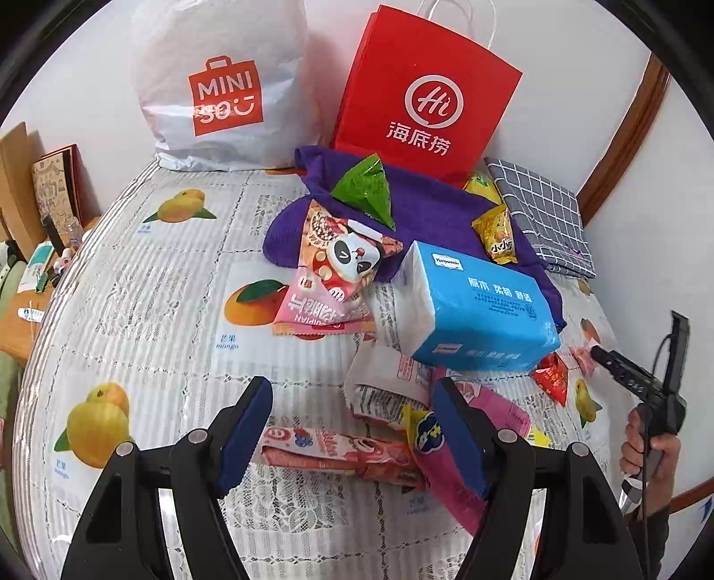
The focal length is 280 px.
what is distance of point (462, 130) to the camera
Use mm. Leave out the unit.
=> 316
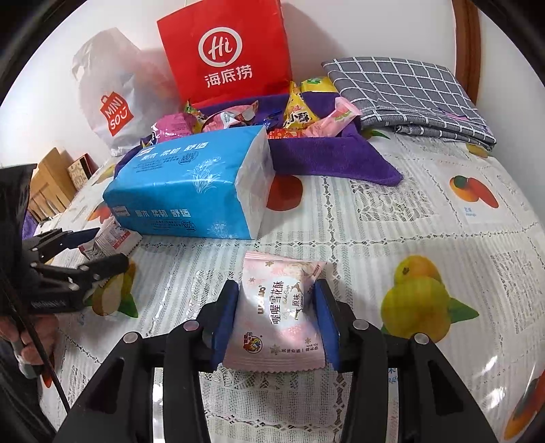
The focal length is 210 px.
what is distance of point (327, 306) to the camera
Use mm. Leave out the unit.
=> 91
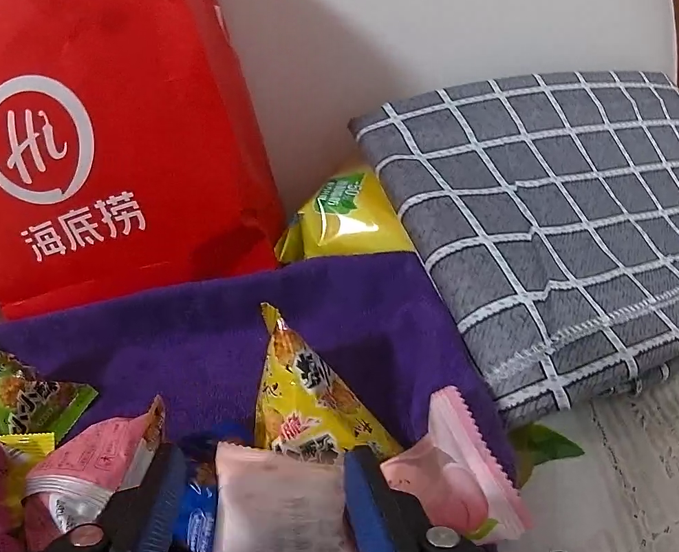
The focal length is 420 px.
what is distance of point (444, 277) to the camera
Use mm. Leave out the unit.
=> 207
